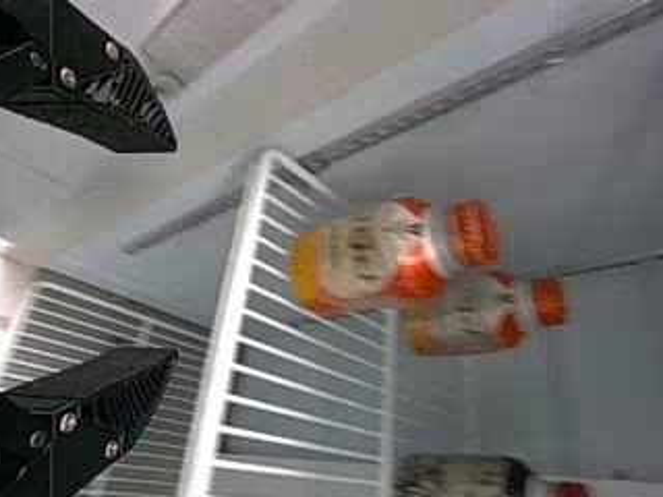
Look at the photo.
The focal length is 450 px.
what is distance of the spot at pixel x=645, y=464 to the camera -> approximately 38.7 centimetres
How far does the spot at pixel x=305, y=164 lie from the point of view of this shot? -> approximately 35.1 centimetres
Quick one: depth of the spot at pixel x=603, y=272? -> approximately 45.3 centimetres
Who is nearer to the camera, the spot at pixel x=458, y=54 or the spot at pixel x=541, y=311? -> the spot at pixel x=458, y=54
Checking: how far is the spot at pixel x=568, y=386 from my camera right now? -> approximately 44.7 centimetres
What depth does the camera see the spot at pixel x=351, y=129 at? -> approximately 31.5 centimetres
